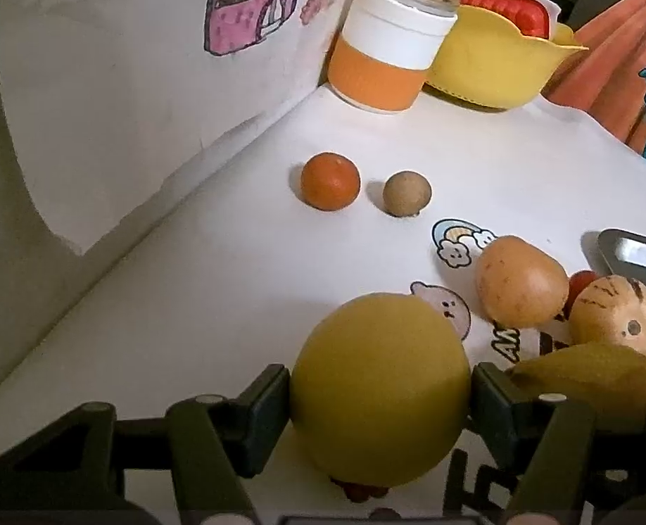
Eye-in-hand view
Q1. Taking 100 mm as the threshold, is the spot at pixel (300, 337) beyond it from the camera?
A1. yes

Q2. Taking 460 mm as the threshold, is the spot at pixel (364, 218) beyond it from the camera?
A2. no

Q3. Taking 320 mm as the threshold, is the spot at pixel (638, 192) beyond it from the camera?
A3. yes

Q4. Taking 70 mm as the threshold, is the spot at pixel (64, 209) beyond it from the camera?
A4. yes

